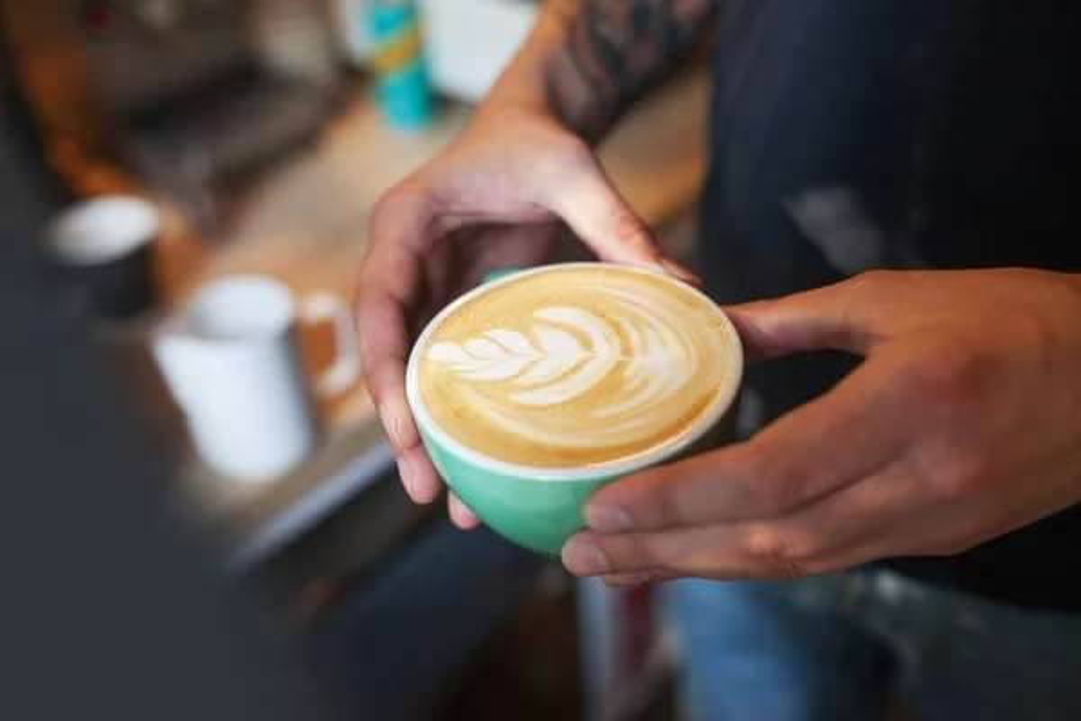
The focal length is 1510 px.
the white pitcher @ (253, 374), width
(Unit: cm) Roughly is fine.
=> 9cm
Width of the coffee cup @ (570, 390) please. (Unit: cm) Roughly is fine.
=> 12cm
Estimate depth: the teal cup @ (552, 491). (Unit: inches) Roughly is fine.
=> 20in
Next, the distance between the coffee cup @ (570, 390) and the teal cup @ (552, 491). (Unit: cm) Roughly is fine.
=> 5cm
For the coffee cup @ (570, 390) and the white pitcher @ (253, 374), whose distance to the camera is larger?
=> the white pitcher
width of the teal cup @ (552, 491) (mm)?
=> 101mm
